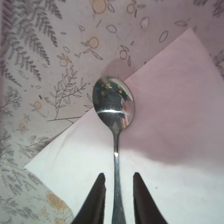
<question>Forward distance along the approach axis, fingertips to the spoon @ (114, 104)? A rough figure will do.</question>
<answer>about 2 centimetres</answer>
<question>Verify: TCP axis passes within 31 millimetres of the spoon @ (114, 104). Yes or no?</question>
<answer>no</answer>
